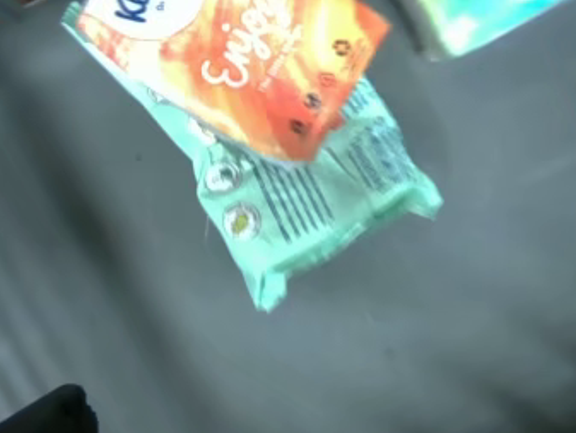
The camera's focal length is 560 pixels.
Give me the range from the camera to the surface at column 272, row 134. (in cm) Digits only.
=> 16.1
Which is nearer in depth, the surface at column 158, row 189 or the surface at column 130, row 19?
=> surface at column 130, row 19
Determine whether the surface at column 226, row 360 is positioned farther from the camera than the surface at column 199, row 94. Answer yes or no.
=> yes
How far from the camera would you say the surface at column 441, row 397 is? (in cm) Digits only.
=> 22.1
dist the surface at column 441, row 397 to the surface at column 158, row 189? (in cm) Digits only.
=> 14.0
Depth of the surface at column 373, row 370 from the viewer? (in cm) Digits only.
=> 22.1
